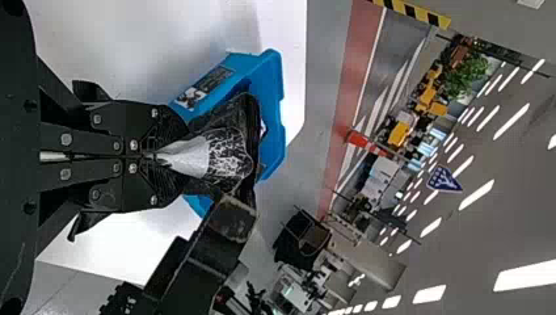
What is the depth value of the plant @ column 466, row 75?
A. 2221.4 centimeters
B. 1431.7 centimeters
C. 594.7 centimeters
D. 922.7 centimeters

D

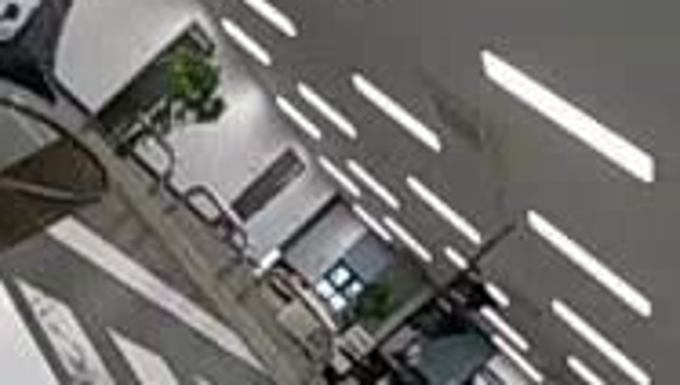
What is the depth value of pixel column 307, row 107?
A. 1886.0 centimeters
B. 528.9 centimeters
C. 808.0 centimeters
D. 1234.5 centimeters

C

